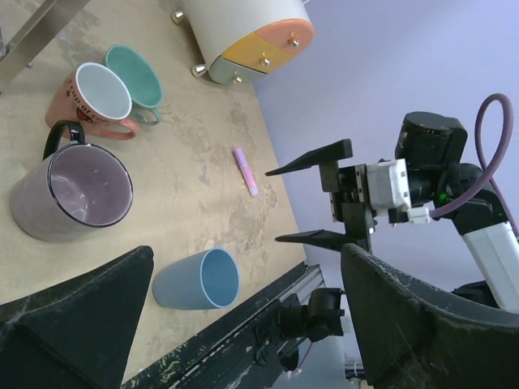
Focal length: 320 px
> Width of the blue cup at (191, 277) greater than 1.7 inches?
yes
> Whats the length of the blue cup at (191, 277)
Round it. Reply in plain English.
I'd guess 5 inches.
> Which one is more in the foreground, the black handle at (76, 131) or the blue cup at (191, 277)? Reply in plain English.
That's the black handle.
